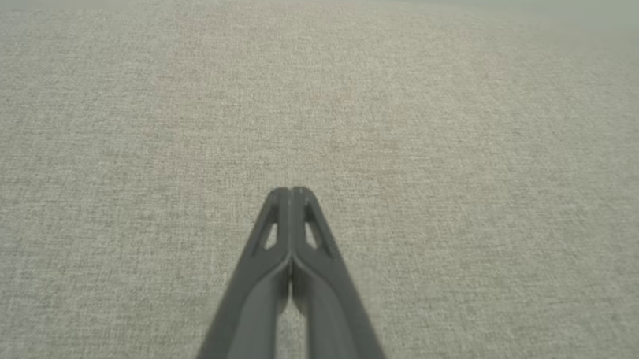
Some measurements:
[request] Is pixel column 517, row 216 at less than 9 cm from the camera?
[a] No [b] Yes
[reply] [a] No
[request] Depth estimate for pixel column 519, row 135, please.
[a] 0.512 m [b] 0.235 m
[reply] [b] 0.235 m
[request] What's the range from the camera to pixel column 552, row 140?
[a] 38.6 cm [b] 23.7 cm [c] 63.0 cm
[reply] [b] 23.7 cm
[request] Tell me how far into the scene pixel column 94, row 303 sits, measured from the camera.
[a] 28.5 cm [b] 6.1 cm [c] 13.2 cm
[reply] [c] 13.2 cm
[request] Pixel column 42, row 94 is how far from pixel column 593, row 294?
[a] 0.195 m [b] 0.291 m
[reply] [b] 0.291 m
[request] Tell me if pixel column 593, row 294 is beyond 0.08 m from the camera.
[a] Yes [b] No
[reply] [a] Yes
